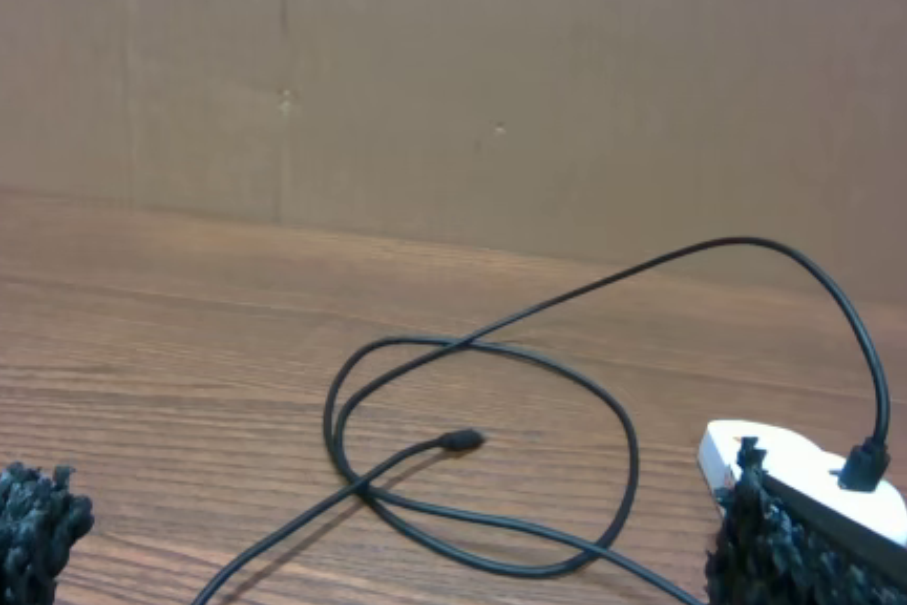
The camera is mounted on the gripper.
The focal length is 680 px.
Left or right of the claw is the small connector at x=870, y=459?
Right.
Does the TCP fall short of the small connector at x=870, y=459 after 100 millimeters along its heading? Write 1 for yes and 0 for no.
1
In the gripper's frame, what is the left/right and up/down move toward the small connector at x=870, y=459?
197 millimeters to the right, 124 millimeters down.
